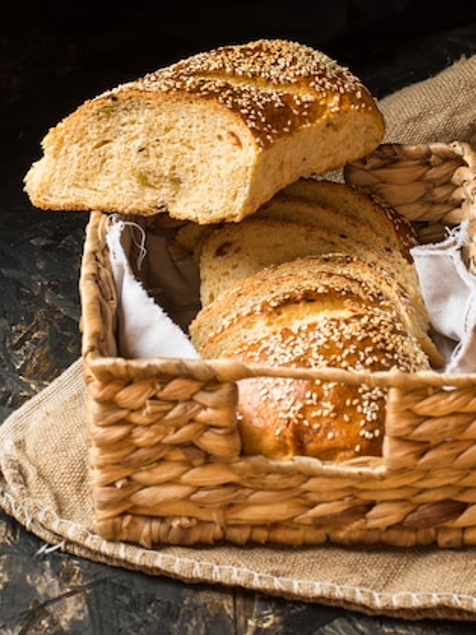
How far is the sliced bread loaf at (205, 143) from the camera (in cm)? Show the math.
Endpoints: (31, 204), (352, 73)
True size ≈ 18.5 cm
Size in pixels = sqrt((352 - 31)^2 + (204 - 73)^2) = 347 px
Focal length ≈ 2010 px
Distance from the camera = focal length * true size / size in pixels = 2010 * 18.5 / 347 = 107.2 cm
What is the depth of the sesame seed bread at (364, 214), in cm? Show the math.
Endpoints: (298, 181), (416, 244)
True size ≈ 7.6 cm
Size in pixels = sqrt((416 - 298)^2 + (244 - 181)^2) = 134 px
Distance from the camera = focal length * true size / size in pixels = 2010 * 7.6 / 134 = 114.0 cm
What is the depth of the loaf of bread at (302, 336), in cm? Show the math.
Endpoints: (201, 357), (428, 357)
True size ≈ 11.1 cm
Size in pixels = 428 - 201 = 227 px
Distance from the camera = focal length * true size / size in pixels = 2010 * 11.1 / 227 = 98.3 cm
